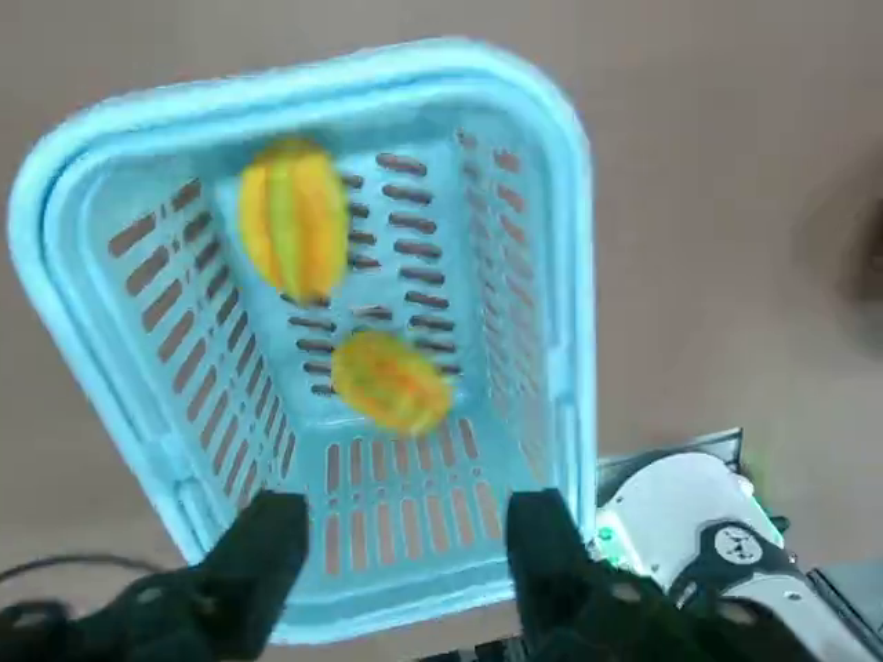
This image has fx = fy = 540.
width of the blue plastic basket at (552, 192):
9.4 in
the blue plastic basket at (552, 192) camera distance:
8.9 in
